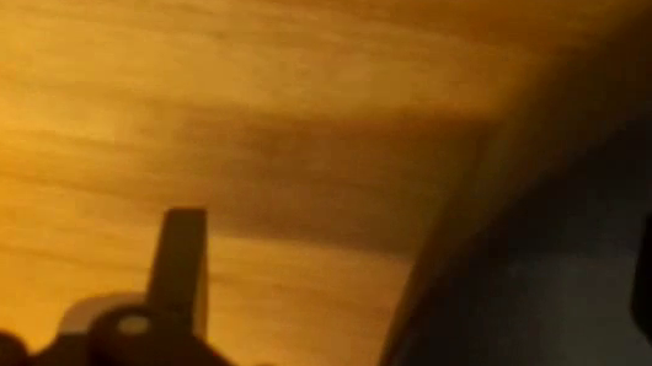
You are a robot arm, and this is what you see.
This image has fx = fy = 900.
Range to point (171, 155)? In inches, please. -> 7.3
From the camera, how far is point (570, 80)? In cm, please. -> 15.8
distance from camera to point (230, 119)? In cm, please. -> 18.1
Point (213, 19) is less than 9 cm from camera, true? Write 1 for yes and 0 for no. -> 0
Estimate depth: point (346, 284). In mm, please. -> 201
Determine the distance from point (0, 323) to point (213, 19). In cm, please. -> 9.8
